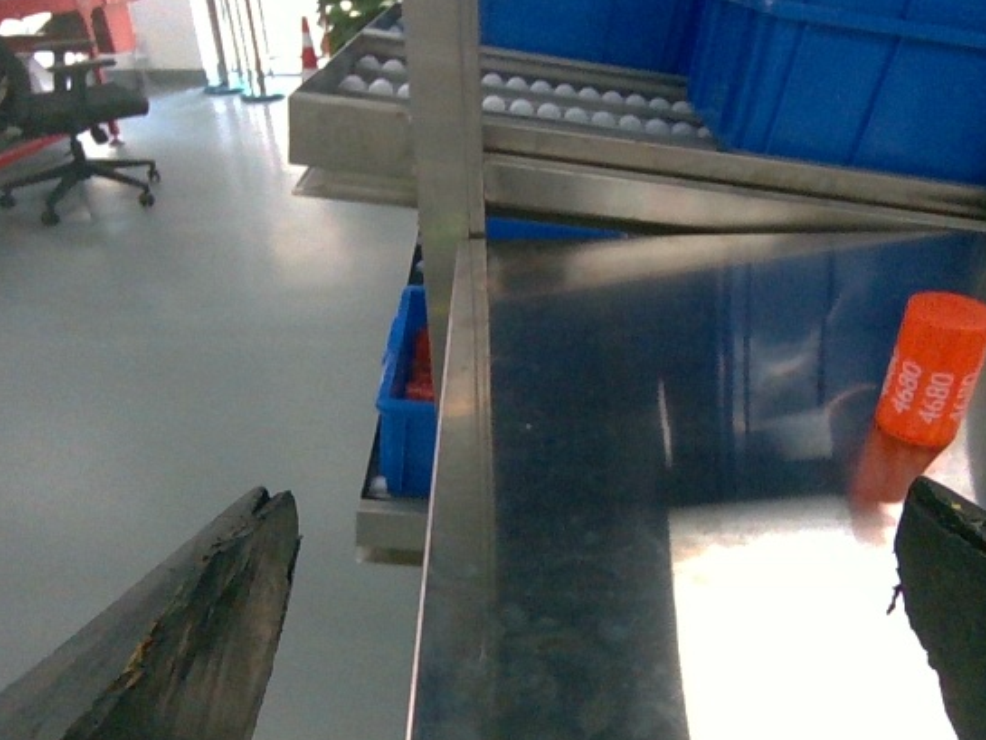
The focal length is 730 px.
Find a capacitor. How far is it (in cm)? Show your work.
Position in the image: (932, 370)
Opposite edges: (909, 445), (959, 294)
Span in the image = √((959 − 909)² + (445 − 294)²) = 159 px
Actual span ≈ 9.5 cm
Depth = focal length × actual span / span in the image = 730 × 9.5 / 159 = 43.6 cm
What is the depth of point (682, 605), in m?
0.34
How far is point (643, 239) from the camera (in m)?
0.73
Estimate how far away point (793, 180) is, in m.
0.77
